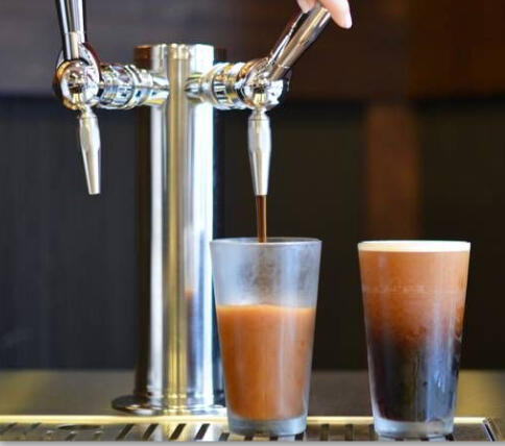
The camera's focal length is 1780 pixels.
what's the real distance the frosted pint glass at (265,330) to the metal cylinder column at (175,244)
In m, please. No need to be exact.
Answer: Roughly 0.2 meters.
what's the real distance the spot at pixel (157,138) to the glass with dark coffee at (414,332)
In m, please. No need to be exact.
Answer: Roughly 0.3 meters.
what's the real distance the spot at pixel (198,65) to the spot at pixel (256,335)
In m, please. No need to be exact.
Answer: Roughly 0.3 meters.
